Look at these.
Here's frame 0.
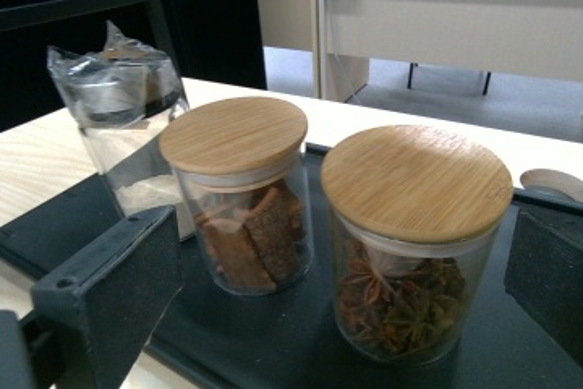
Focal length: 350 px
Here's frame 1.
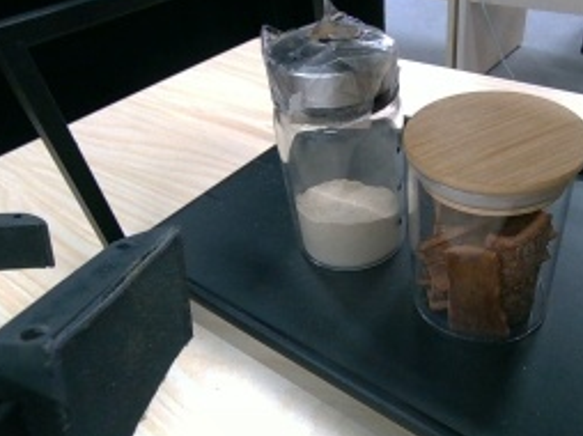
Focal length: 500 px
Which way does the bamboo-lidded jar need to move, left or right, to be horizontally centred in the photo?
left
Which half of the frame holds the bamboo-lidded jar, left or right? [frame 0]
right
